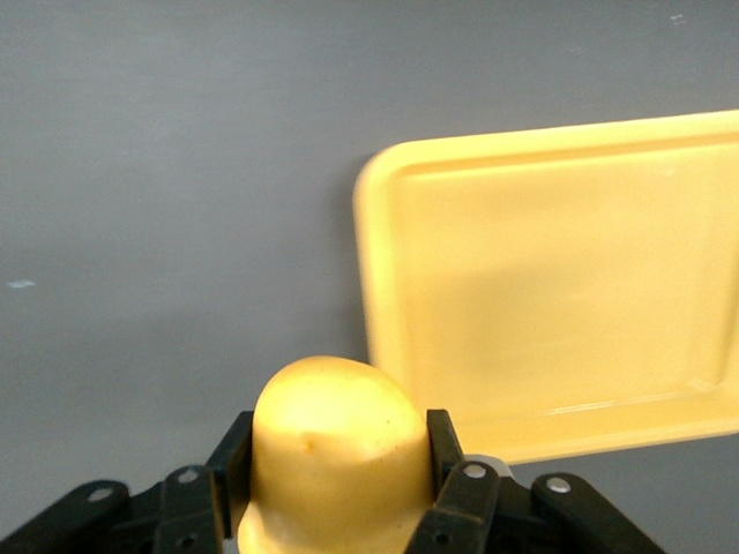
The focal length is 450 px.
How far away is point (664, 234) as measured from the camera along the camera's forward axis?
0.34m

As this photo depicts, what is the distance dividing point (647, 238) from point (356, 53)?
0.25 meters

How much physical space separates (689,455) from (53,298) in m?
0.56

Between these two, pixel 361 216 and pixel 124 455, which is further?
pixel 124 455

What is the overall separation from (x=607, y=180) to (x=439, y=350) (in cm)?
17.8

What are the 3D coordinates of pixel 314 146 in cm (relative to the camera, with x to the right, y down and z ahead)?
(-4.0, -9.3, 30.7)

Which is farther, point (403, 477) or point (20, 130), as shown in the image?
point (20, 130)

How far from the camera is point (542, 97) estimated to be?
1.008 feet

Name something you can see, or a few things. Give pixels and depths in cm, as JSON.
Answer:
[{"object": "tray", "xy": [381, 289], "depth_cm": 31.5}, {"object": "potato", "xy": [335, 439], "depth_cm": 12.6}]

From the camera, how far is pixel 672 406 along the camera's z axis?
1.259 ft

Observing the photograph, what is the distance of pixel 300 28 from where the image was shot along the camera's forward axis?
28.3 cm

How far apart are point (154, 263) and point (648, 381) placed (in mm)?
413

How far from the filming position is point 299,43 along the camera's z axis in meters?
0.29

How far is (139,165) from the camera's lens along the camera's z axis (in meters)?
0.30

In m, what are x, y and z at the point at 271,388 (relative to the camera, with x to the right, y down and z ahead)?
(-0.032, 0.034, 0.142)

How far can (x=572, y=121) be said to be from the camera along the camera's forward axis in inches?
12.36

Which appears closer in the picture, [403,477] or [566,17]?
[403,477]

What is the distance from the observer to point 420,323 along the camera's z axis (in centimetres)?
34.9
